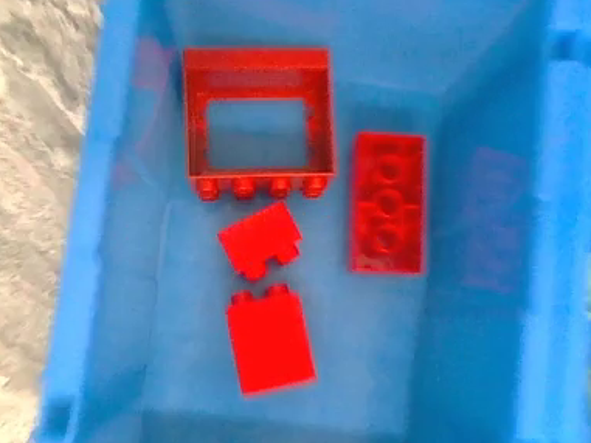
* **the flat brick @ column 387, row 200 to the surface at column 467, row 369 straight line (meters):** 0.088
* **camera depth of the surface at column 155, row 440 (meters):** 0.272
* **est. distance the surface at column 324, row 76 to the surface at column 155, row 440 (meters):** 0.181
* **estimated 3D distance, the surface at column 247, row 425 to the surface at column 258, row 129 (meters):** 0.140
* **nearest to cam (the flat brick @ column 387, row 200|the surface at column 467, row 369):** surface at column 467, row 369
